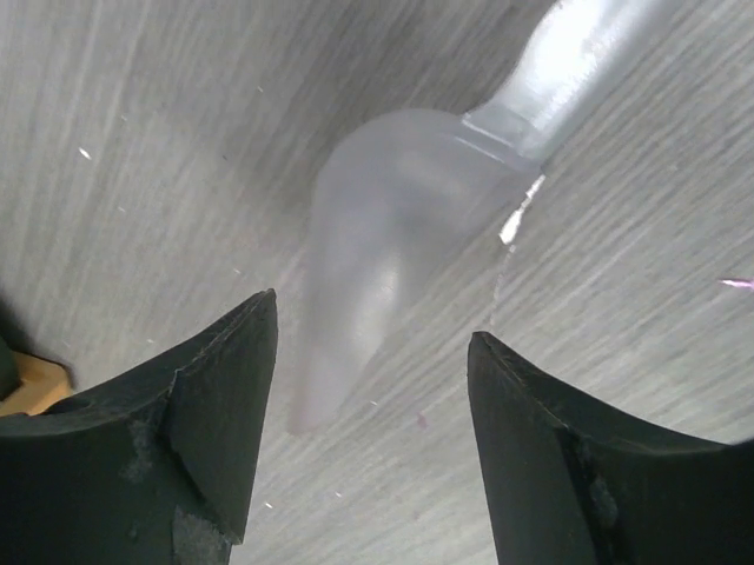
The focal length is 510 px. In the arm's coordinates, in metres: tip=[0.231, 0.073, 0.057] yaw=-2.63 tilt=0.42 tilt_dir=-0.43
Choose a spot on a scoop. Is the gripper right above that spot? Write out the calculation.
Scoop: pixel (424, 175)
Spot straight below the gripper: (402, 264)
Offset right in the image ≈ 0.006 m
Offset up in the image ≈ 0.036 m
Image right, in the arm's axes = (cos(yaw), sin(yaw)) = (cos(-2.63), sin(-2.63)) = (-0.872, -0.490)
Image up, in the arm's axes = (-sin(yaw), cos(yaw)) = (0.490, -0.872)
Move = offset right * image right + offset up * image up = 0.006 * (-0.872, -0.490) + 0.036 * (0.490, -0.872) = (0.012, -0.034) m
Goal = tip + move = (0.231, 0.073) + (0.012, -0.034) = (0.243, 0.039) m
Length of the move = sqrt(0.012^2 + (-0.034)^2) = 0.036 m
Lined up (within 0.02 m)? 0.036 >= 0.02, so no
